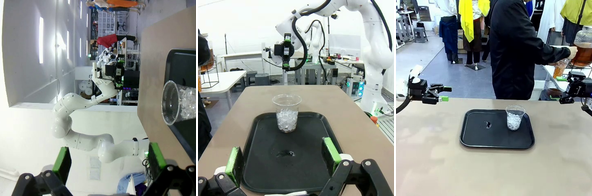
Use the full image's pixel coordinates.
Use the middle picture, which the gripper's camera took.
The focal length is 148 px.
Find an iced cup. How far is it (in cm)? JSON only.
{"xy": [286, 112], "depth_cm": 43.0}
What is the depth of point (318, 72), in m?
2.372
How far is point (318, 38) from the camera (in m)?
2.200
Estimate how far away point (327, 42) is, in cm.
284.5
